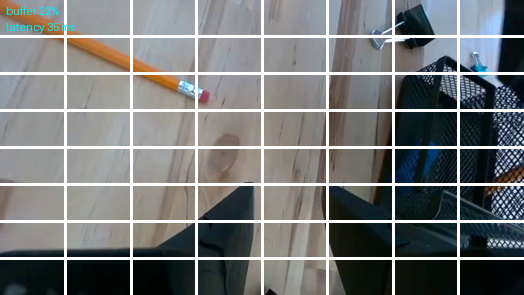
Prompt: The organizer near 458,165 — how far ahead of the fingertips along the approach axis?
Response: about 102 millimeters

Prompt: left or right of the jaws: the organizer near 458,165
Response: right

